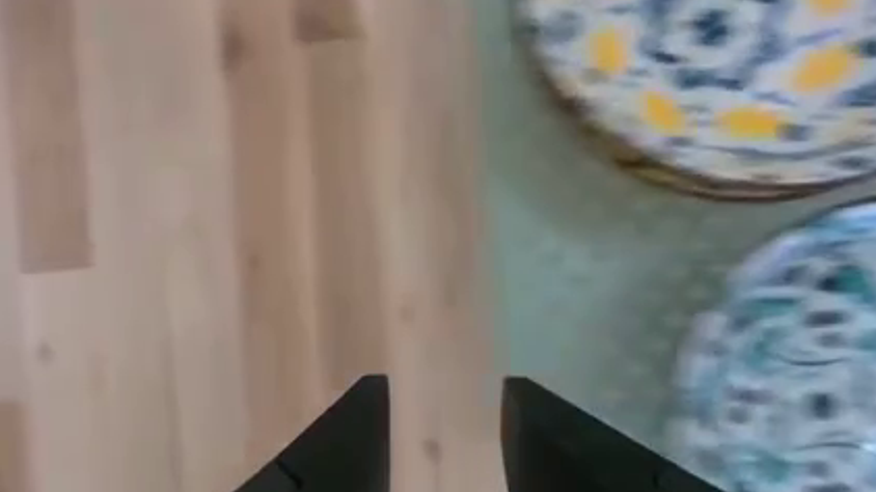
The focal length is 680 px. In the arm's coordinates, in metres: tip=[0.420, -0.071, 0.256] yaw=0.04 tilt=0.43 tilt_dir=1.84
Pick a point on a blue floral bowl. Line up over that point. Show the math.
Blue floral bowl: pixel (860, 418)
Spot straight below the gripper: (453, 352)
Offset right in the image: about 0.191 m
Offset up in the image: about -0.030 m
Image right, in the arm's axes = (cos(yaw), sin(yaw)) = (cos(0.04), sin(0.04)) = (0.999, 0.040)
Image up, in the arm's axes = (-sin(yaw), cos(yaw)) = (-0.040, 0.999)
Move = offset right * image right + offset up * image up = 0.191 * (0.999, 0.040) + (-0.030) * (-0.040, 0.999) = (0.192, -0.022) m
New position = tip + move = (0.420, -0.071) + (0.192, -0.022) = (0.612, -0.093) m
Length of the move = sqrt(0.192^2 + (-0.022)^2) = 0.193 m
Lined up to begin with (within 0.02 m)? 0.193 >= 0.02, so no
